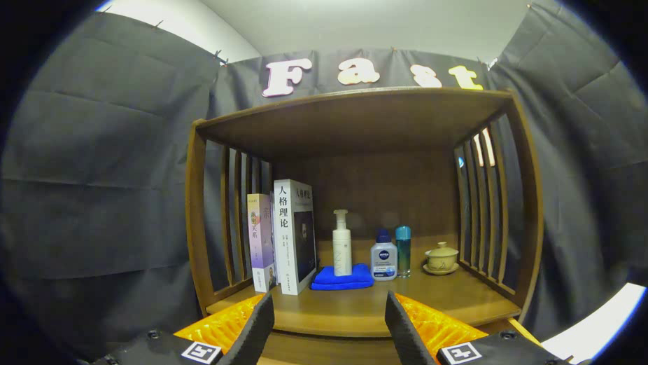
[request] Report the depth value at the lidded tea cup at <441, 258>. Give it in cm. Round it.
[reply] Somewhere near 45 cm.
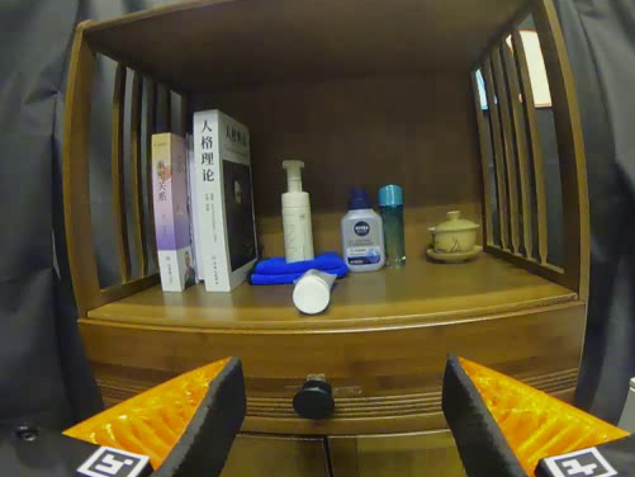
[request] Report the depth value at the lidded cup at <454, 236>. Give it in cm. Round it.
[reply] Somewhere near 60 cm.
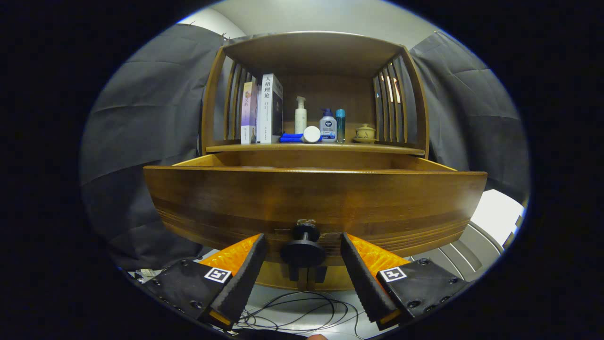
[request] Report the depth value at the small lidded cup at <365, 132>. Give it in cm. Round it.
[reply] Somewhere near 52 cm.
